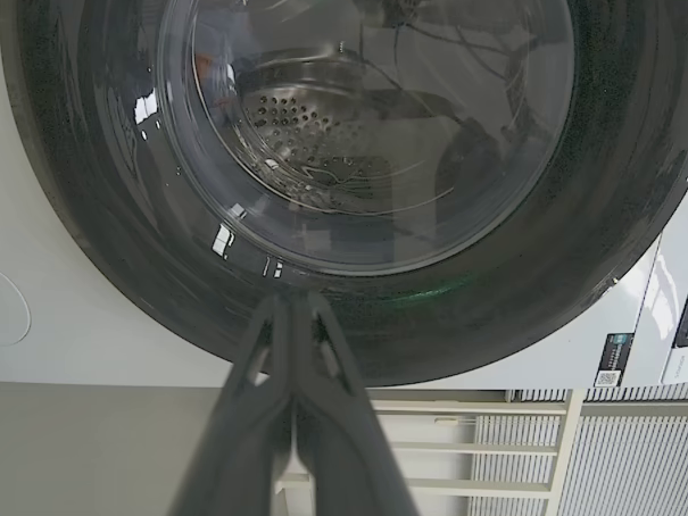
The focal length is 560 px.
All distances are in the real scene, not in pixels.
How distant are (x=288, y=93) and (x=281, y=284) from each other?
0.486 ft

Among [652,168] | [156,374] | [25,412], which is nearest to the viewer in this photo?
[652,168]

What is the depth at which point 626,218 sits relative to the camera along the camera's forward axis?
0.37 metres

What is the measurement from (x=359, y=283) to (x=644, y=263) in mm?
209

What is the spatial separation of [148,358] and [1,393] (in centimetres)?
26.7

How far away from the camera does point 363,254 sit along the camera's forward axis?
447mm

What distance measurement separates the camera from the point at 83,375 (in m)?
0.54

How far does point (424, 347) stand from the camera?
430 mm

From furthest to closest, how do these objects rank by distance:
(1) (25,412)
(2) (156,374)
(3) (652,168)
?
(1) (25,412) > (2) (156,374) > (3) (652,168)

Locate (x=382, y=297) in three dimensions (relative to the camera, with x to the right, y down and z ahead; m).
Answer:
(0.029, 0.031, 0.434)

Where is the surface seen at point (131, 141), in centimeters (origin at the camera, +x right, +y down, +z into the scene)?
(-15.0, -8.1, 37.5)

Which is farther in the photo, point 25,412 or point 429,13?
point 25,412

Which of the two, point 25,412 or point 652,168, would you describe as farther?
point 25,412

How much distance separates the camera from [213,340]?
0.44m

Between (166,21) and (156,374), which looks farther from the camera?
(156,374)

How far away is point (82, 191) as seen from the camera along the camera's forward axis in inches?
14.87

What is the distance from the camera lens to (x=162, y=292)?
0.42 metres

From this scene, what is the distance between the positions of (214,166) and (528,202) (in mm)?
237

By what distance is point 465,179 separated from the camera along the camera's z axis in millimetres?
423

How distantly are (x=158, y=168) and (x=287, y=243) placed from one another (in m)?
0.12

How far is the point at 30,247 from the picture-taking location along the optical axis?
0.46 m

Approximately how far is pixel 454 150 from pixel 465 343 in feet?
0.47

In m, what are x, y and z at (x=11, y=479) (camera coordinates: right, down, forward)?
(-0.409, 0.274, 0.671)
